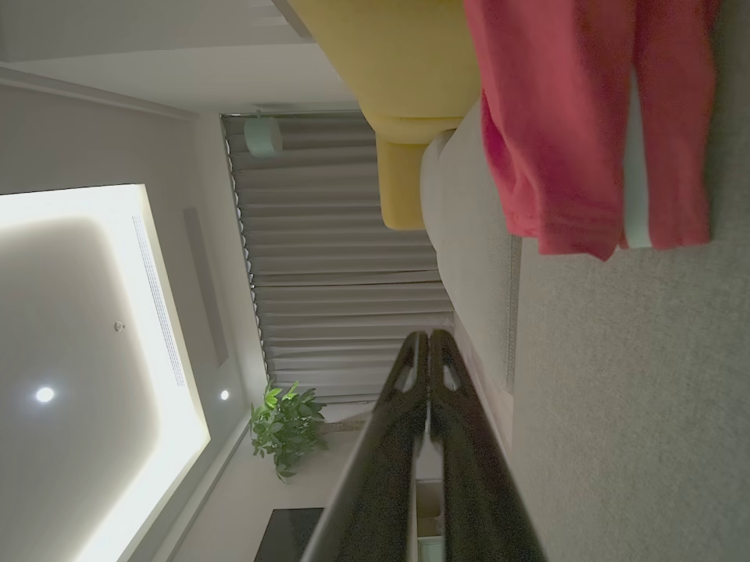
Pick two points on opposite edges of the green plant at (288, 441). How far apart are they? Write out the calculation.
Physical size ~ 72.2 cm
Edges: (285, 391), (290, 475)
Size in pixels = sqrt((290 - 285)**2 + (475 - 391)**2) = 84 px
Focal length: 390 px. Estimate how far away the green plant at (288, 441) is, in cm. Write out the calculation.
Distance = focal length * physical size / size in pixels = 390 * 72.2 / 84 = 335.2 cm
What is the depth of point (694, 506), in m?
0.150
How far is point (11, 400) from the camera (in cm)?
187.3
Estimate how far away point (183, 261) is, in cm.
311.7
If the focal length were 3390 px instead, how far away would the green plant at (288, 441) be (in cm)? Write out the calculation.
Distance = focal length * physical size / size in pixels = 3390 * 72.2 / 84 = 2913.8 cm
